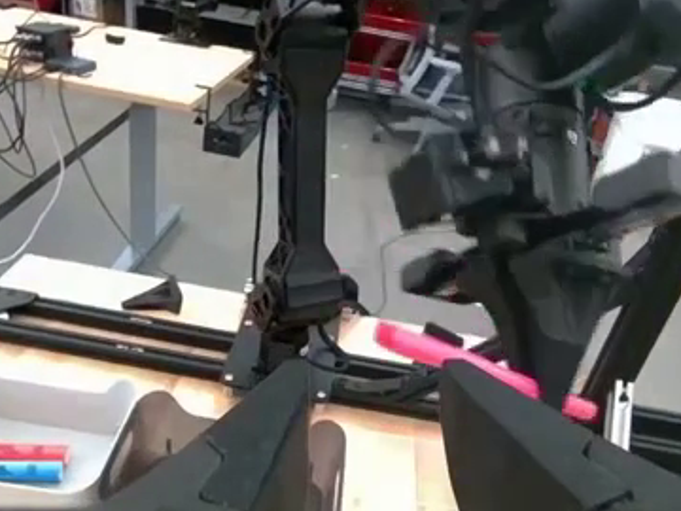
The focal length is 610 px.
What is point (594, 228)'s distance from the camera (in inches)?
11.35

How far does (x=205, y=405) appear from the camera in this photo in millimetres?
670

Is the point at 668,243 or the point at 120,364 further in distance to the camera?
the point at 120,364

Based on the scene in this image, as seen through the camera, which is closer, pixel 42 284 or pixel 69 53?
pixel 42 284

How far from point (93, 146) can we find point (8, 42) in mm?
1404

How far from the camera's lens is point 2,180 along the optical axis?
111.44 inches

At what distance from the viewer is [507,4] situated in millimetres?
334

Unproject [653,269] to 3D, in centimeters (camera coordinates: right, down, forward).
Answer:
(30.4, 1.4, 60.0)

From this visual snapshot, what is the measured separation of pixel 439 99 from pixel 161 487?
3.869 m

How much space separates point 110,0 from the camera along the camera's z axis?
4078 mm

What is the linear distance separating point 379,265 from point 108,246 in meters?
1.160

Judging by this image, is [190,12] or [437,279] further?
[190,12]

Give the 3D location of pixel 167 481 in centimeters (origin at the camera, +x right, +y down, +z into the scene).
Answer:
(-1.8, 2.4, 6.3)

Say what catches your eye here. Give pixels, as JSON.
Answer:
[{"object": "held marker", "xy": [430, 347]}]

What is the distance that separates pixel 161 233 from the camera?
2578 mm

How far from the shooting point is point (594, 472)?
6.5 centimetres

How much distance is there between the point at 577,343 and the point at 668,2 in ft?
0.516

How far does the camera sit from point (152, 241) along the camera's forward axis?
2457mm
